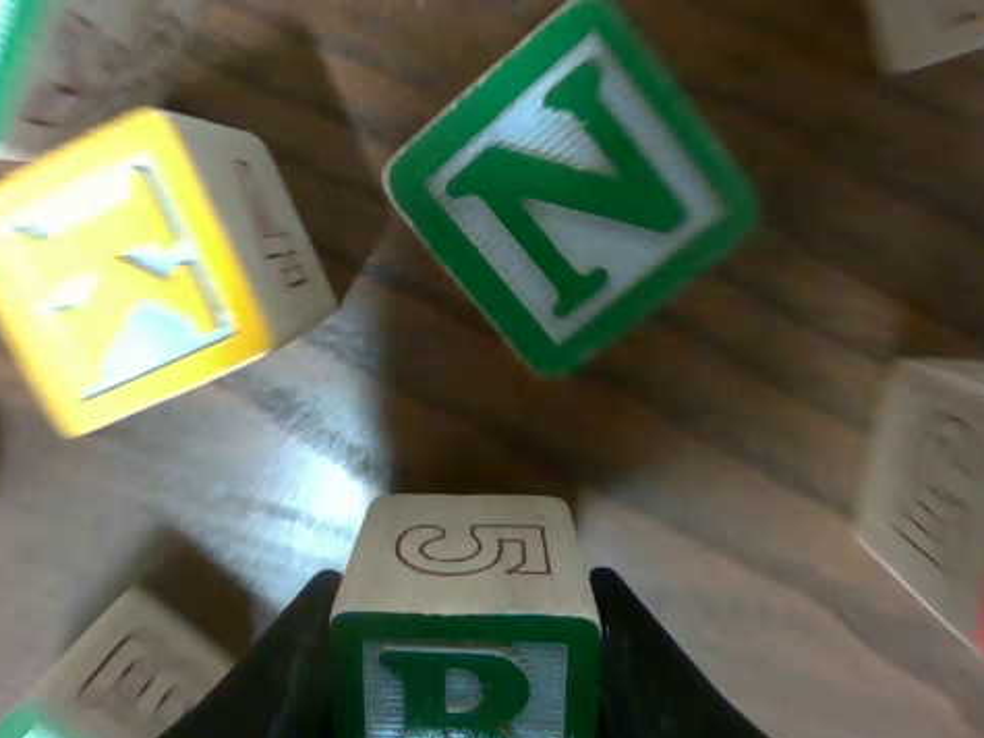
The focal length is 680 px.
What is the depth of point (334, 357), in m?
0.109
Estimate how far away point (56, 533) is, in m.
0.121
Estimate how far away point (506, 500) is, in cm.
9.9
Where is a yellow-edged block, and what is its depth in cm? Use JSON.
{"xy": [135, 247], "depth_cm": 7.6}
